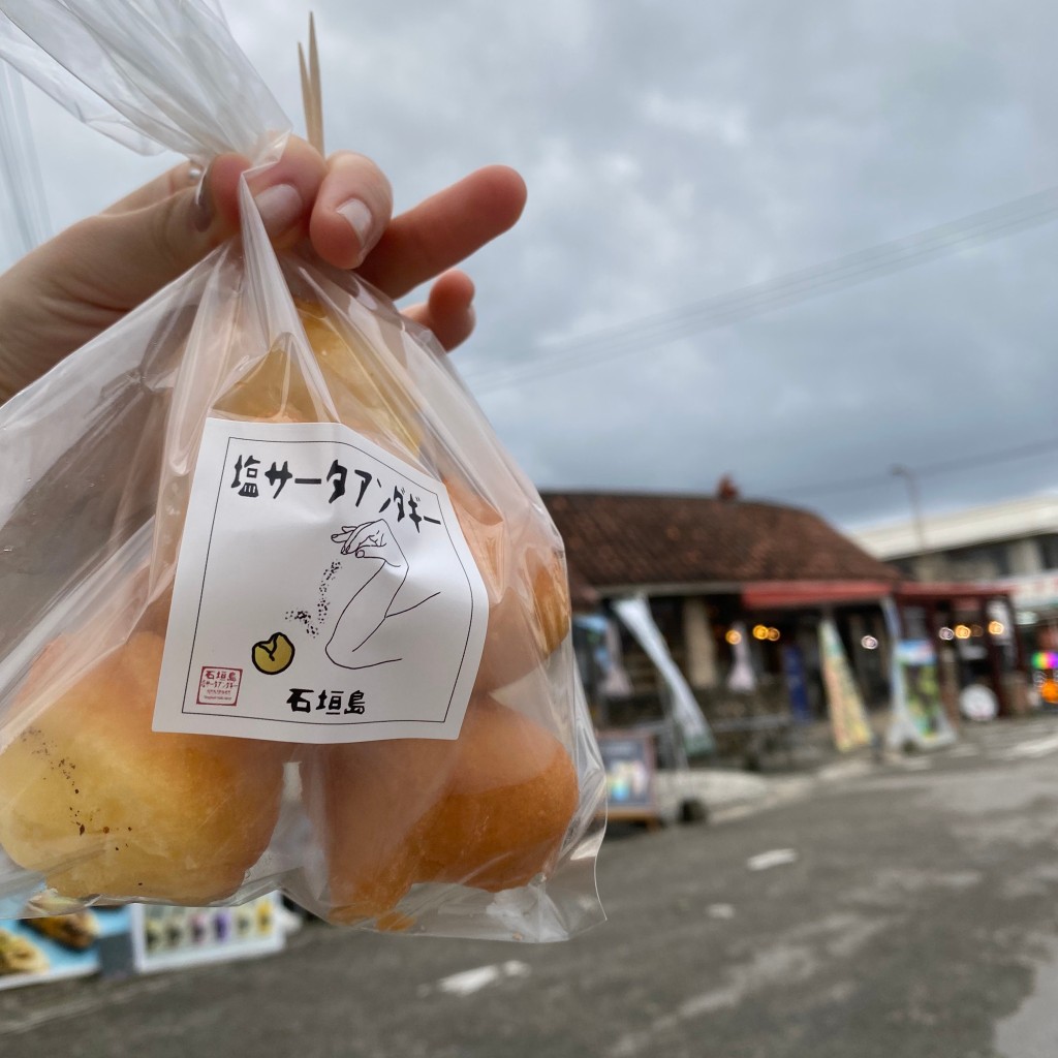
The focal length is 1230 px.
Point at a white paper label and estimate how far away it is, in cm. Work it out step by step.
Location: (318, 593)
Opposite edges: (208, 423), (413, 737)
Span in pixels = sqrt((413 - 208)^2 + (737 - 423)^2) = 375 px
Real span: about 8.1 cm
Depth = focal length * real span / span in pixels = 1230 * 8.1 / 375 = 26.6 cm
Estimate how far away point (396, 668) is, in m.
0.267
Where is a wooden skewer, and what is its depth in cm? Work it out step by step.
Location: (312, 90)
Opposite edges: (309, 13), (320, 153)
Span in pixels = sqrt((320 - 309)^2 + (153 - 13)^2) = 140 px
Real span: about 3.3 cm
Depth = focal length * real span / span in pixels = 1230 * 3.3 / 140 = 29.0 cm
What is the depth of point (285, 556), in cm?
26.4
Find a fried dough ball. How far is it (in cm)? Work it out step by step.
Location: (440, 809)
Opposite edges: (323, 839), (576, 776)
Span in pixels = sqrt((576 - 323)^2 + (839 - 776)^2) = 261 px
Real span: about 5.7 cm
Depth = focal length * real span / span in pixels = 1230 * 5.7 / 261 = 26.9 cm
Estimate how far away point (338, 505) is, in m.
0.267
